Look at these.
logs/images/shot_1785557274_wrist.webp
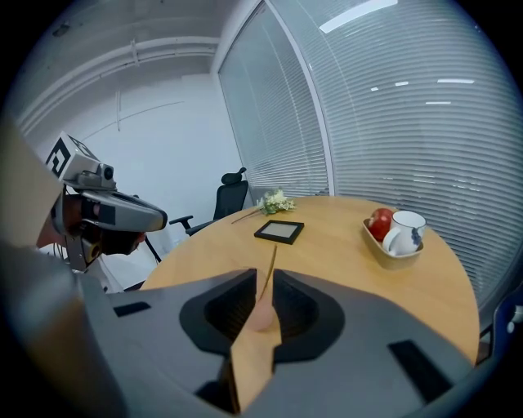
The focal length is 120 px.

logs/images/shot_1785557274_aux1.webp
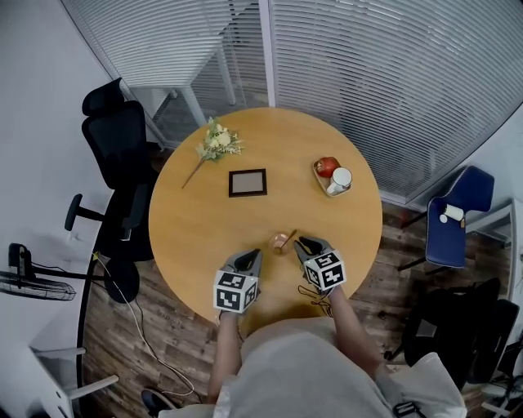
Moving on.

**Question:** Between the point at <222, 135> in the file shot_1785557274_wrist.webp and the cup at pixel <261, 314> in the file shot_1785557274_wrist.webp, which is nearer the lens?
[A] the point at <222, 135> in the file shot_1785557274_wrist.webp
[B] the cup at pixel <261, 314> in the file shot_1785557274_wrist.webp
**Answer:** [B]

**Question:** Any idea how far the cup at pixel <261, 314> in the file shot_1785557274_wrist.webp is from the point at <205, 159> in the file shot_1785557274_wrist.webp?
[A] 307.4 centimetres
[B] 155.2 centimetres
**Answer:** [B]

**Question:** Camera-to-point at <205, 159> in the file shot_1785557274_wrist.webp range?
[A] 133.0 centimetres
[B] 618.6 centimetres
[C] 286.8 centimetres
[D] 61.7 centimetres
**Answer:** [A]

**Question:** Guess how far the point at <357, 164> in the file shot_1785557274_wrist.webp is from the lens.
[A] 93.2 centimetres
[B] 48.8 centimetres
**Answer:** [B]

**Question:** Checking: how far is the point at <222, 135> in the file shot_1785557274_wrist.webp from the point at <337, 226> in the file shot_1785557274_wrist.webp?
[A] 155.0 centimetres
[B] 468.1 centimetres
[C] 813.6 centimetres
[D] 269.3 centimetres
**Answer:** [A]

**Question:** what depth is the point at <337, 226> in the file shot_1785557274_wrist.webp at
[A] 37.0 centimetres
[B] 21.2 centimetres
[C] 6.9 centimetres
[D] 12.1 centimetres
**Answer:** [A]

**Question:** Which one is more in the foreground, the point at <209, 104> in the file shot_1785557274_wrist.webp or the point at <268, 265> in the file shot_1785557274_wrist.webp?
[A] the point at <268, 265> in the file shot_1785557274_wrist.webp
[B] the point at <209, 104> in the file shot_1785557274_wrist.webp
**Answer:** [A]

